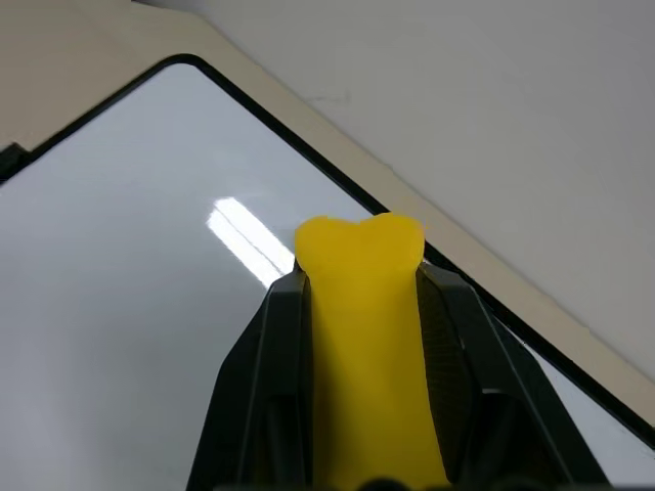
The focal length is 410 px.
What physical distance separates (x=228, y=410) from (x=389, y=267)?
0.168 feet

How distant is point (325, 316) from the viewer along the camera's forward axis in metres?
0.093

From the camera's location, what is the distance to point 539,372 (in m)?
0.065

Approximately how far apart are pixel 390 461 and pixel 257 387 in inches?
1.59

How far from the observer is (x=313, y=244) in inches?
4.18

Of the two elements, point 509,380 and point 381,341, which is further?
point 381,341

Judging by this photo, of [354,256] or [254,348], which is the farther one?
[354,256]

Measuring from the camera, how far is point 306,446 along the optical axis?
6.6cm

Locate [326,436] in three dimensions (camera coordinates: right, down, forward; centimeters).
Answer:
(0.1, 3.9, 8.3)

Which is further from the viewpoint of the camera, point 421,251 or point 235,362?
point 421,251

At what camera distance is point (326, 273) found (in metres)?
0.098

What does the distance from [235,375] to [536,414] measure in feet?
0.154

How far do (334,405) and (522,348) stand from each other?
0.039 metres

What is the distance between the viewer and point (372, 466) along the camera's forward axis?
8.4 centimetres

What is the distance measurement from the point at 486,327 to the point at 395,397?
2.7cm

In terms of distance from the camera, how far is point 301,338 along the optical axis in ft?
0.229

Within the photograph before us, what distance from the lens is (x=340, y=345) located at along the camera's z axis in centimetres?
9.0

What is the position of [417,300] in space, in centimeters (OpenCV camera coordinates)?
(2.2, 1.3, 9.5)

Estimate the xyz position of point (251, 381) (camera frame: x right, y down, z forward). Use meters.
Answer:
(-0.011, 0.022, 0.064)

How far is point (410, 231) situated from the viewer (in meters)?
0.108

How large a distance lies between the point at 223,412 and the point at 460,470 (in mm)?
43
